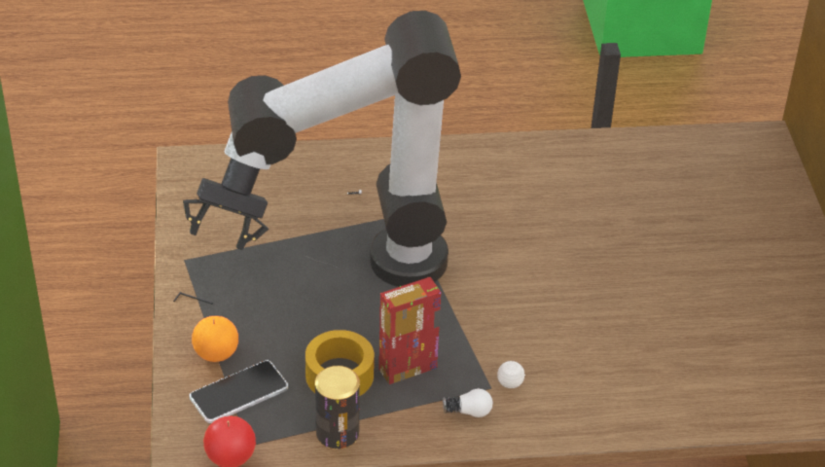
Query: Estimate the real-world distance between the ball at pixel column 511, row 375 and the can at pixel column 337, row 407. I need it in metres.
Result: 0.30 meters
Query: What's the depth of the ball at pixel column 511, row 375 in this frame? I need it in metres.
Result: 2.63 meters
Query: How far away does the phone at pixel column 238, row 391 sit from the point where this was shot? I need it in metres.
Result: 2.62 meters
Query: How far is it from the bulb at pixel column 469, row 403 over to the phone at pixel column 238, row 391? I need it in metres.
Result: 0.36 meters
Query: Where along the depth axis is the point at column 414, row 233, counting from the camera? I need it in metres.
Result: 2.74 meters
